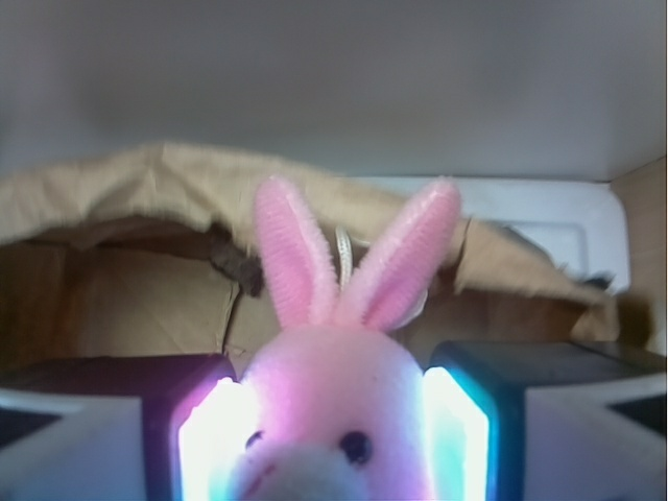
Which is closer: point (208, 196), point (550, 284)?
Answer: point (550, 284)
Please identify which of point (31, 306) and point (81, 270) is nearest the camera.
Answer: point (31, 306)
please estimate depth for point (74, 304)
In cm, please.
Answer: 21.4 cm
Is it more than 40 cm from the camera to point (90, 287)? Write 1 for yes and 0 for no.
Answer: 0
